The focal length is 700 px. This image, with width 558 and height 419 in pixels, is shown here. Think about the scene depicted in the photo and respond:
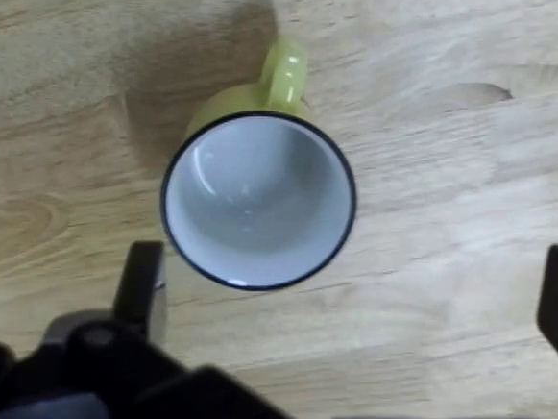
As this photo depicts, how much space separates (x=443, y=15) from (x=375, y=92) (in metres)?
0.06

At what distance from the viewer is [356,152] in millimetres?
429

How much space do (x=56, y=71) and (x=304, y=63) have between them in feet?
0.50

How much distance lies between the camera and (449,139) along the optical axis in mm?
429

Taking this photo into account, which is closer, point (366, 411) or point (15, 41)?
point (15, 41)

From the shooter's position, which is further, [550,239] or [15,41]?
[550,239]

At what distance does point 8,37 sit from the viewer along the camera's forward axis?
0.39m

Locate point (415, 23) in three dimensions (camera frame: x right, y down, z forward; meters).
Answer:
(0.076, -0.105, 0.401)

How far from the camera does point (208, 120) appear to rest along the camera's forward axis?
359 millimetres

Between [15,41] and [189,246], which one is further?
[15,41]

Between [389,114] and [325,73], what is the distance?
4.6 centimetres

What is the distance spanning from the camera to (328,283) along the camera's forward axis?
1.520 ft

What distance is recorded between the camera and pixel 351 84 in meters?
0.41

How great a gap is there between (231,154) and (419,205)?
0.12m

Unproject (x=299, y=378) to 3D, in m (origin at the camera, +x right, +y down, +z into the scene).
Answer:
(0.013, 0.116, 0.492)

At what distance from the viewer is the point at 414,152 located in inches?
16.98

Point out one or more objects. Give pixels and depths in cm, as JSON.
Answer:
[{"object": "cup", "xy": [260, 200], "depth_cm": 42.3}]

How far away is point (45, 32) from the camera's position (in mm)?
389
